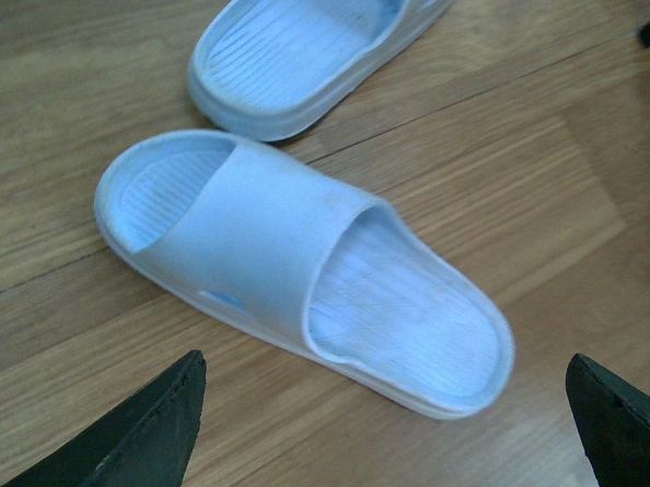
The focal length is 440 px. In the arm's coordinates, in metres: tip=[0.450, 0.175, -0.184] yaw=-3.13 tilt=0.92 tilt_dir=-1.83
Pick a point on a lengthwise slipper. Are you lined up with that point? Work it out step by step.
Lengthwise slipper: at (297, 55)
Spot straight below the gripper: (273, 397)
Offset right in the picture ~ -0.007 m, ignoring height (the point only appears right of the landing spot because of the viewpoint)
Offset up in the picture ~ 0.195 m
Picture right, in the arm's axes = (cos(yaw), sin(yaw)) = (cos(-3.13), sin(-3.13)) = (-1.000, -0.012)
Picture up, in the arm's axes = (-sin(yaw), cos(yaw)) = (0.012, -1.000)
Move = offset right * picture right + offset up * picture up = -0.007 * (-1.000, -0.012) + 0.195 * (0.012, -1.000) = (0.009, -0.195) m
Target = tip + move = (0.450, 0.175) + (0.009, -0.195) = (0.459, -0.020) m
Length of the move = sqrt(0.009**2 + (-0.195)**2) = 0.195 m
Lined up (within 0.02 m)? 0.195 >= 0.02, so no
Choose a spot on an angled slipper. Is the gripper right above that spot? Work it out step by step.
Angled slipper: at (297, 263)
Spot straight below the gripper: (273, 397)
Offset right in the picture ~ -0.006 m, ignoring height (the point only appears right of the landing spot because of the viewpoint)
Offset up in the picture ~ 0.050 m
Picture right, in the arm's axes = (cos(yaw), sin(yaw)) = (cos(-3.13), sin(-3.13)) = (-1.000, -0.012)
Picture up, in the arm's axes = (-sin(yaw), cos(yaw)) = (0.012, -1.000)
Move = offset right * picture right + offset up * picture up = -0.006 * (-1.000, -0.012) + 0.050 * (0.012, -1.000) = (0.007, -0.050) m
Target = tip + move = (0.450, 0.175) + (0.007, -0.050) = (0.457, 0.125) m
Length of the move = sqrt(0.007**2 + (-0.050)**2) = 0.050 m
Lined up (within 0.02 m)? 0.050 >= 0.02, so no
